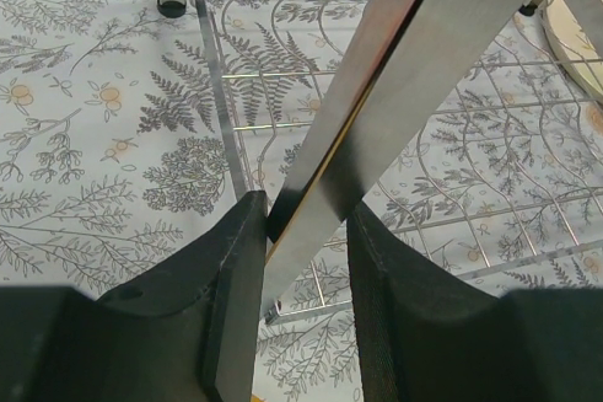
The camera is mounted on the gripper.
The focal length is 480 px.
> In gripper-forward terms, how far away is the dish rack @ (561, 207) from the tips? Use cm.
14.0 cm
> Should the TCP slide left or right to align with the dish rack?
right
